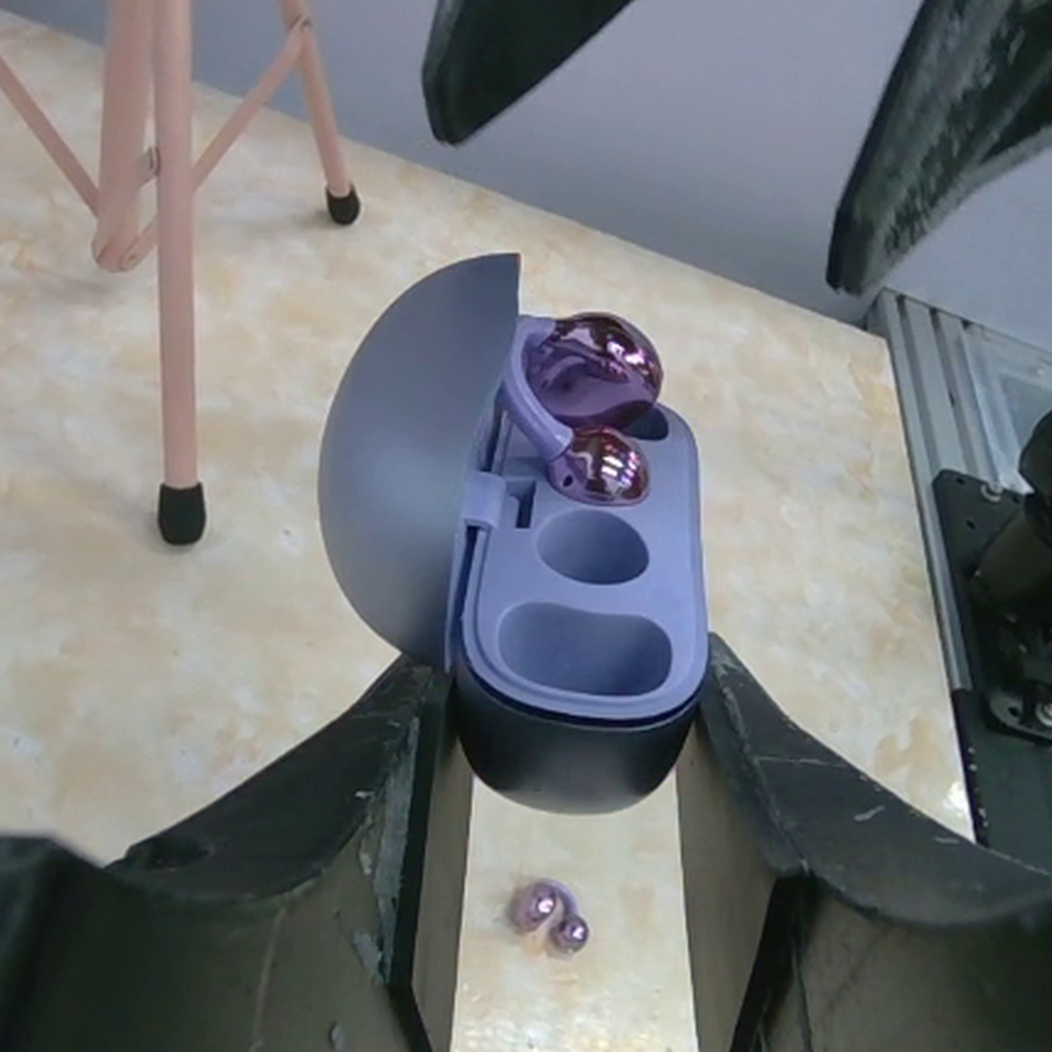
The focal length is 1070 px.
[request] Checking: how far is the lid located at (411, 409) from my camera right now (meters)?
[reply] 0.122 m
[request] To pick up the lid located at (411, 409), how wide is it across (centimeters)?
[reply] 1.8 cm
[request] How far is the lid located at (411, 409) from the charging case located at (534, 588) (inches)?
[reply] 1.0 in
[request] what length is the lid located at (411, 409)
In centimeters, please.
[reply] 4.6 cm
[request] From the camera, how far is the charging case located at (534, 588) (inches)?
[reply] 4.6 in
